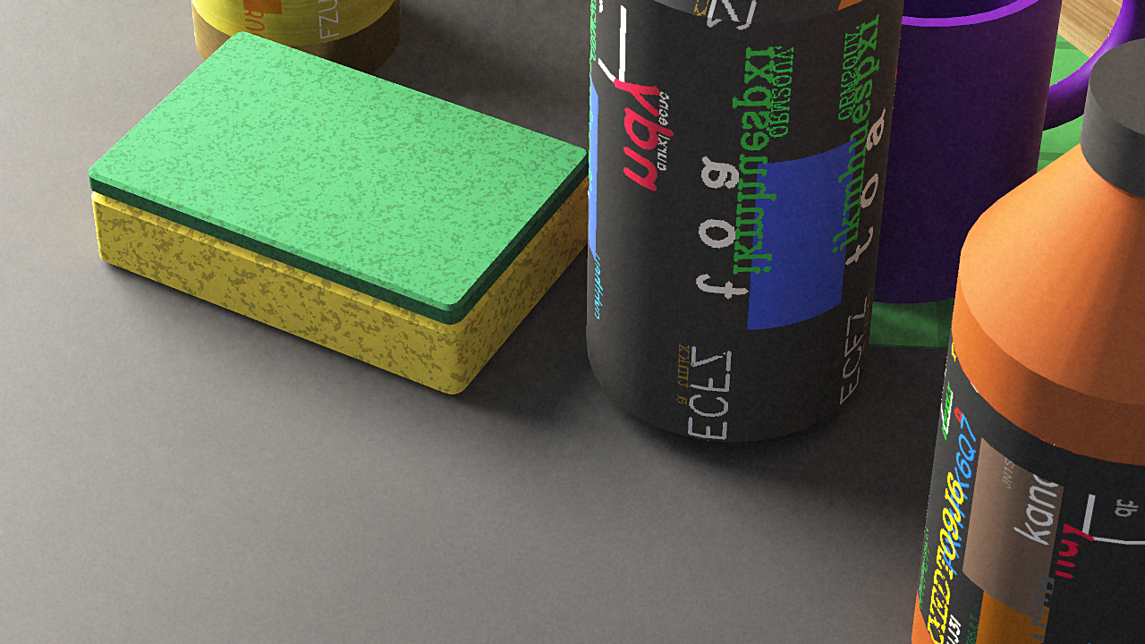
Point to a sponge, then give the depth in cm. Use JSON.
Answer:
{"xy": [343, 209], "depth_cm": 64.2}

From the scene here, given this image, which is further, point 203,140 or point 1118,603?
point 203,140

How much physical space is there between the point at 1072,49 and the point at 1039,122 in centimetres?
9.4

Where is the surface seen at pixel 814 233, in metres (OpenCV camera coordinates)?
(0.050, -0.018, 0.583)

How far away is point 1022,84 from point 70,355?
224 millimetres

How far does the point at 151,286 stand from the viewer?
66.5 centimetres

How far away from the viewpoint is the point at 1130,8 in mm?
674

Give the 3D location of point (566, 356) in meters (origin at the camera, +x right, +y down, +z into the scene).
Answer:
(-0.001, 0.008, 0.648)

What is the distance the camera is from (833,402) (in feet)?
2.04

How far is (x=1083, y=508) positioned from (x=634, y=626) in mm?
114

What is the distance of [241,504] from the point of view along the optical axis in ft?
2.01

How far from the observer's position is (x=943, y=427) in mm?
537

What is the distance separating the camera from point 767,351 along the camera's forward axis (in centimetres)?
60.1

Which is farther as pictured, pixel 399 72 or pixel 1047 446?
pixel 399 72

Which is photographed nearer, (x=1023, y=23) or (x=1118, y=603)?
(x=1118, y=603)

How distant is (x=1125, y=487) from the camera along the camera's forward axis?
0.51 metres

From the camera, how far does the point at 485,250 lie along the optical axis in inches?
24.89

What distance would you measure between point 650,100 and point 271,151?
0.13m
